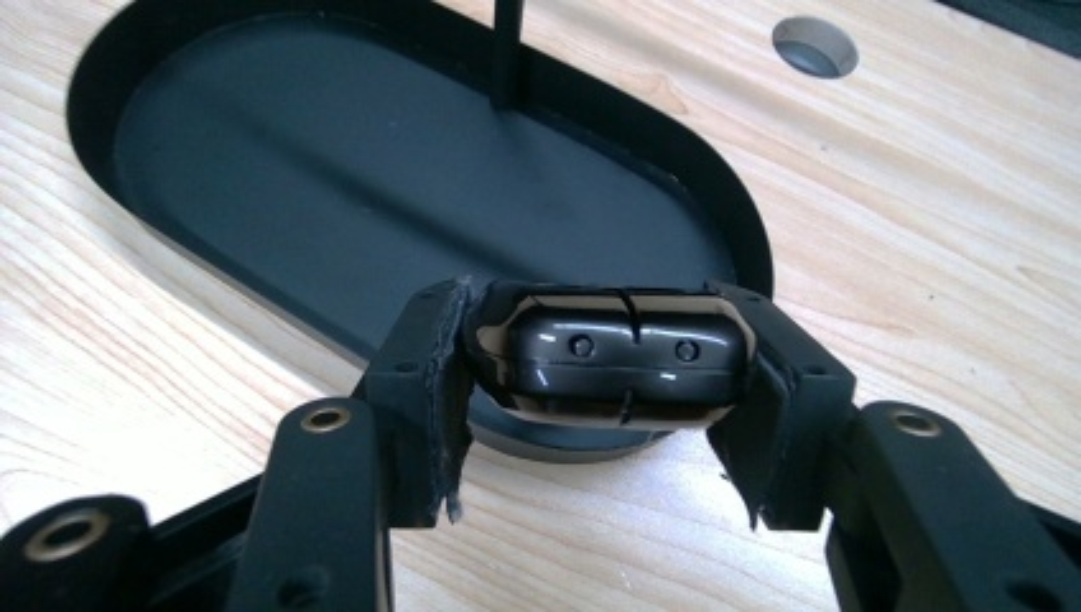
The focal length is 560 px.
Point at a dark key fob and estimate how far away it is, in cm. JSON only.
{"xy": [605, 358], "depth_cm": 8.0}
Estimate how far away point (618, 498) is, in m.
0.200
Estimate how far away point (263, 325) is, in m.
0.217
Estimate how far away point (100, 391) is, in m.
0.201
